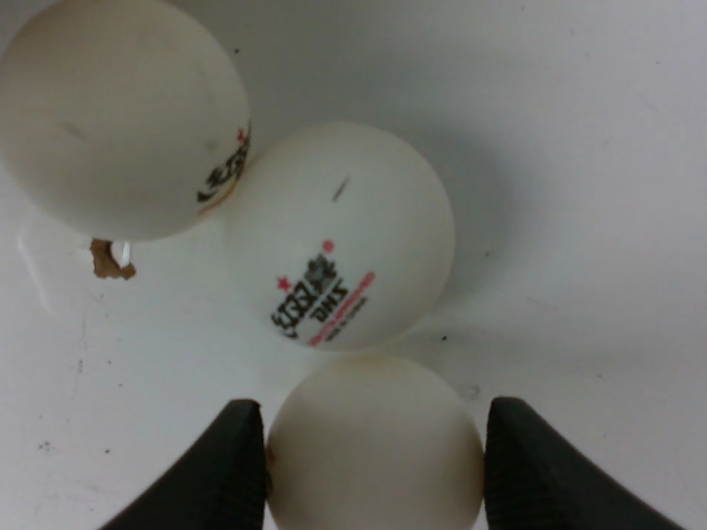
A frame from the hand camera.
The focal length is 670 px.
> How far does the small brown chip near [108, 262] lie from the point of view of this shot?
Around 14cm.
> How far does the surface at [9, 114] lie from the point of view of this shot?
Around 10cm.
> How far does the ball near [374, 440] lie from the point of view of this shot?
Around 11cm.
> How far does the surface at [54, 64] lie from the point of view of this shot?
Around 10cm.
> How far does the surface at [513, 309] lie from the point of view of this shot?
Around 15cm.
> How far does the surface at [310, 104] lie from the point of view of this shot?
Around 14cm.
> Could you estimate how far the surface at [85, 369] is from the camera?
Around 14cm.
